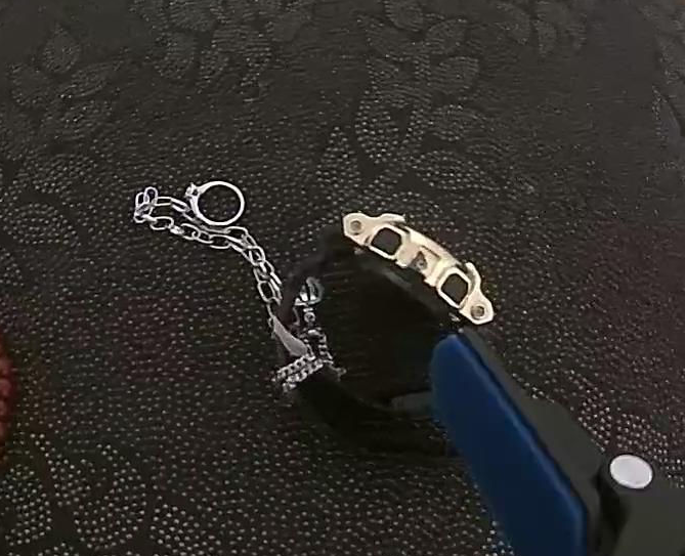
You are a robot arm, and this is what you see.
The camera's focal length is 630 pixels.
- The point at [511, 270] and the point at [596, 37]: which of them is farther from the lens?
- the point at [596, 37]
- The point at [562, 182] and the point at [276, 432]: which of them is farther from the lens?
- the point at [562, 182]
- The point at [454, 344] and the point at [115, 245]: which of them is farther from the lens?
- the point at [115, 245]
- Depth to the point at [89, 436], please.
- 191 millimetres
